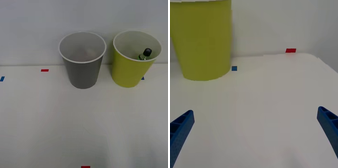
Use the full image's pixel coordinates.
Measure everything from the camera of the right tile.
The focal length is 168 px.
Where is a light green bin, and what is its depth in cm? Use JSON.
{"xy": [200, 40], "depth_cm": 44.2}
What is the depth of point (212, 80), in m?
0.506
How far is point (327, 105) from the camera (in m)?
0.397
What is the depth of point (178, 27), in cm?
42.4
